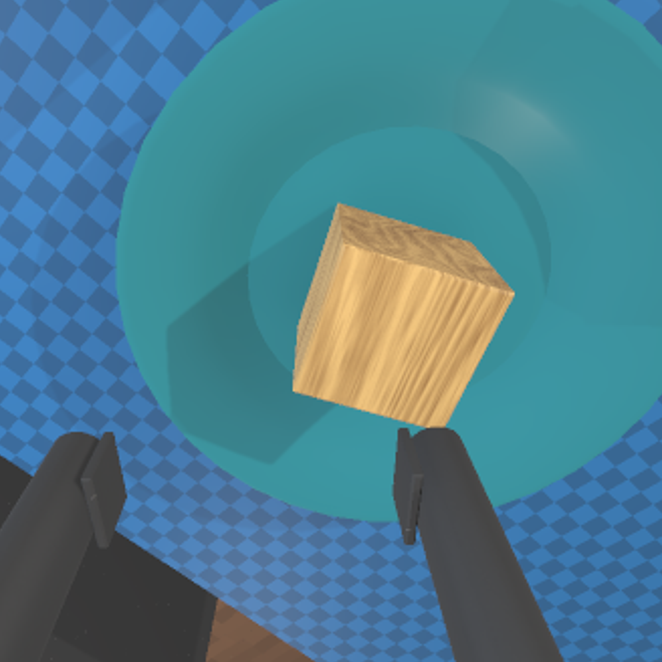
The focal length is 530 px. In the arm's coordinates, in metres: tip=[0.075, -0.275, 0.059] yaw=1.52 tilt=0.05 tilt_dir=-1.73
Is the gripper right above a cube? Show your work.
Cube: at (396, 319)
Where the gripper would land: (277, 337)
Error right in the picture ≈ 0.035 m
Error up in the picture ≈ 0.028 m
Picture right, in the arm's axes = (cos(yaw), sin(yaw)) = (cos(1.52), sin(1.52)) = (0.051, 0.999)
Picture up, in the arm's axes = (-sin(yaw), cos(yaw)) = (-0.999, 0.051)
Move = error right * picture right + error up * picture up = 0.035 * (0.051, 0.999) + 0.028 * (-0.999, 0.051) = (-0.026, 0.036) m
Target = tip + move = (0.075, -0.275) + (-0.026, 0.036) = (0.049, -0.239) m
Distance to move = sqrt((-0.026)^2 + 0.036^2) = 0.044 m
Lined up (within 0.02 m)? 0.044 >= 0.02, so no
